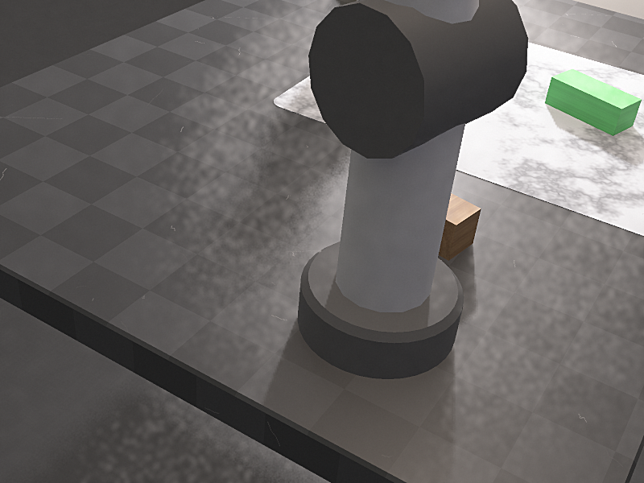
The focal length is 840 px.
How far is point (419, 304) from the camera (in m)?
0.465
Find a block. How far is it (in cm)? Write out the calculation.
Position in the image: (592, 101)
Edge pixels: (549, 83), (633, 120)
Size in the image = sqrt((633 - 549)^2 + (120 - 83)^2) = 92 px
True size: about 7.9 cm
Distance = focal length * true size / size in the image = 840 * 7.9 / 92 = 72.1 cm
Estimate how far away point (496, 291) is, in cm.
53.8
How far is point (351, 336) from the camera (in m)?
0.448
